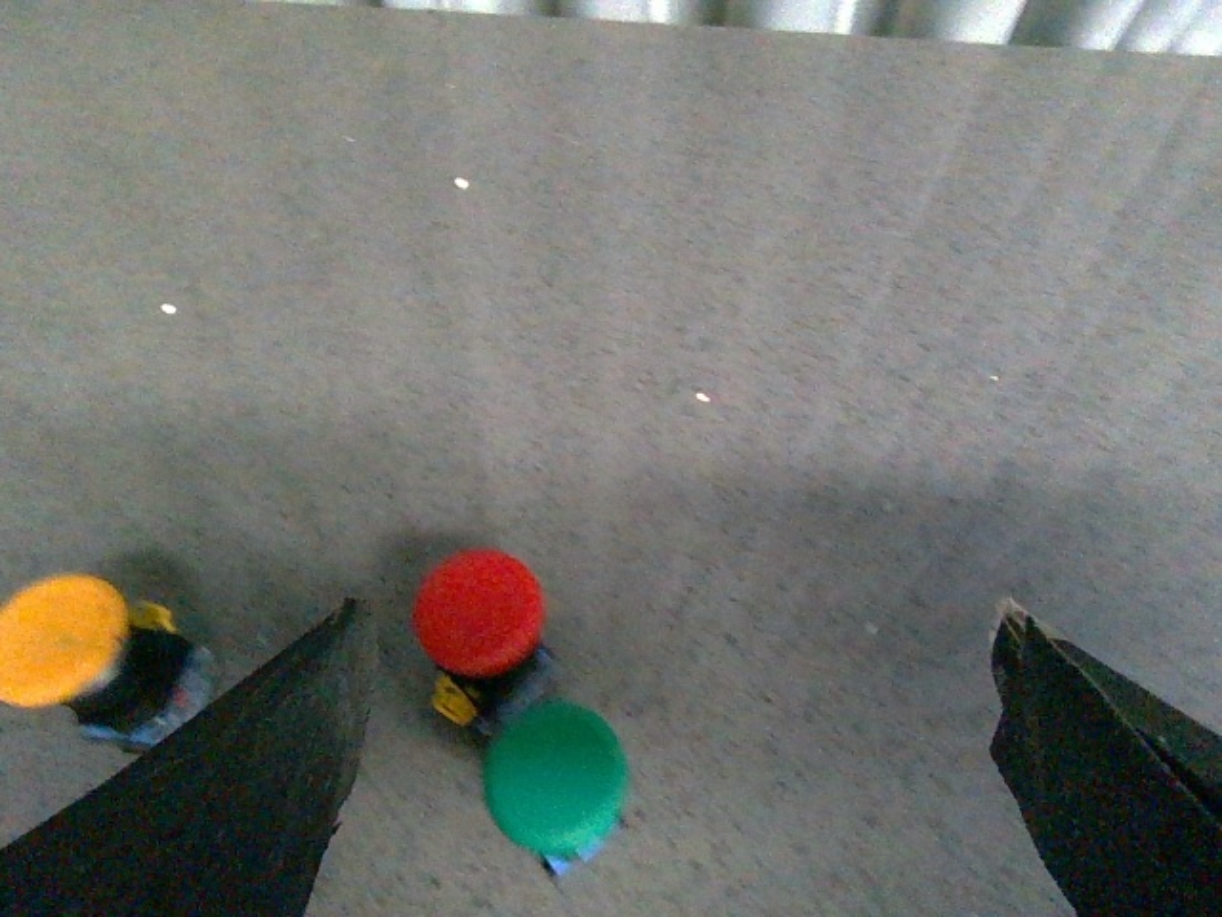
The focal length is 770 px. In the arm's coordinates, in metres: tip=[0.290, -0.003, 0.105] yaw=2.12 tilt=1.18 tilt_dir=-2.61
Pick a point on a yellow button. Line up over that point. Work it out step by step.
Yellow button: at (67, 650)
Going straight down, the gripper lands at: (613, 828)
Offset right in the picture ~ -0.150 m
Offset up in the picture ~ 0.040 m
Picture right, in the arm's axes = (cos(yaw), sin(yaw)) = (cos(2.12), sin(2.12)) = (-0.522, 0.853)
Picture up, in the arm's axes = (-sin(yaw), cos(yaw)) = (-0.853, -0.522)
Move = offset right * picture right + offset up * picture up = -0.150 * (-0.522, 0.853) + 0.040 * (-0.853, -0.522) = (0.044, -0.149) m
Goal = tip + move = (0.290, -0.003) + (0.044, -0.149) = (0.334, -0.152) m
Length of the move = sqrt(0.044**2 + (-0.149)**2) = 0.155 m
Lined up to begin with (within 0.02 m)? 0.155 >= 0.02, so no
